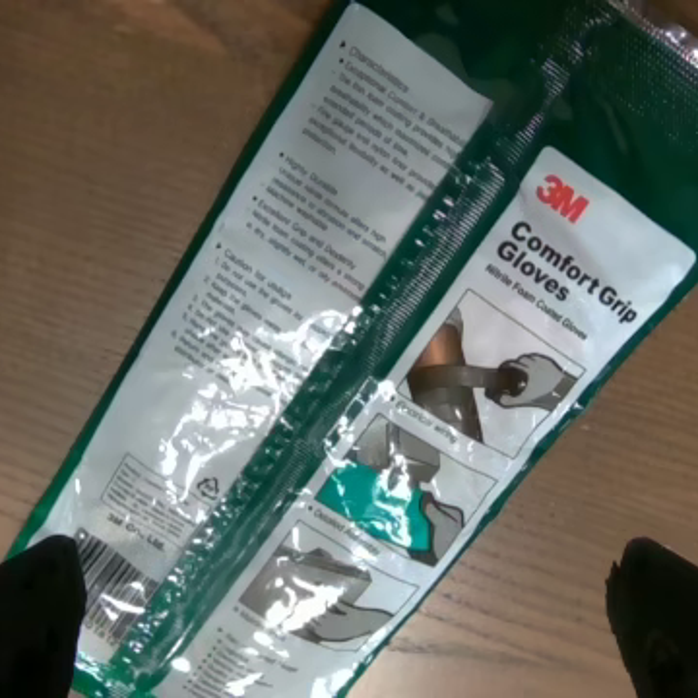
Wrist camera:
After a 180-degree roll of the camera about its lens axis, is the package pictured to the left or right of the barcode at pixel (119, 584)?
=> Left.
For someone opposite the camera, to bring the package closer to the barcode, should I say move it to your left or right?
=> Right.
